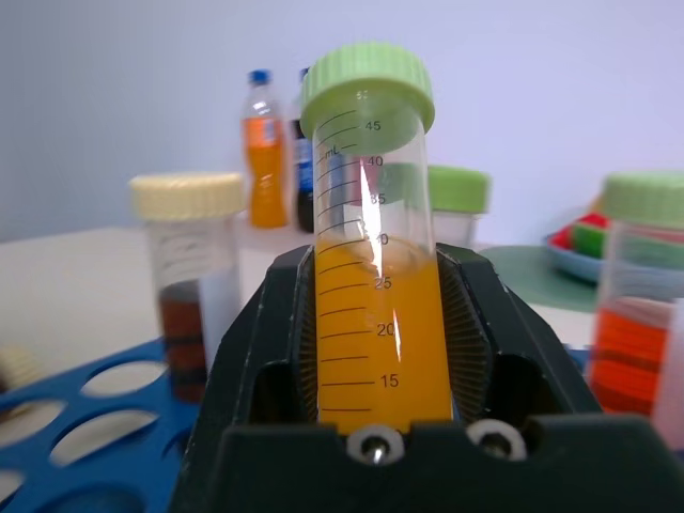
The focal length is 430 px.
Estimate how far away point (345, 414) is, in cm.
8.4
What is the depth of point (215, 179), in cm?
11.1
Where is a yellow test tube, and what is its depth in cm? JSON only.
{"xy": [368, 311], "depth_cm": 8.5}
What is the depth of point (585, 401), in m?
0.064
